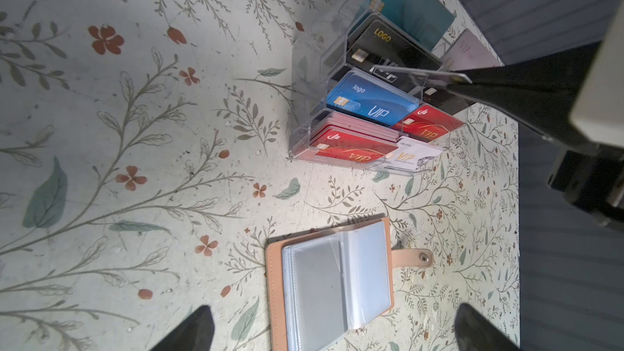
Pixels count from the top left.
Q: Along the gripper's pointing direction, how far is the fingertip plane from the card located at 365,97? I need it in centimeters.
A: 14.7 cm
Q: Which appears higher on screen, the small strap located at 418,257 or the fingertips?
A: The small strap located at 418,257
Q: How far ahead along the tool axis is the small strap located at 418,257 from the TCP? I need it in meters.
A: 0.167 m
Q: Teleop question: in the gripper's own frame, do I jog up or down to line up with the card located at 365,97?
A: Up
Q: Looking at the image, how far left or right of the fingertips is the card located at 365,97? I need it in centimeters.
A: 3.0 cm to the right
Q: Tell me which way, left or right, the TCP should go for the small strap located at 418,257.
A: Right
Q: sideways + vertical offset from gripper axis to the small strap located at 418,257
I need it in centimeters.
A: 10.9 cm to the right, 12.9 cm down
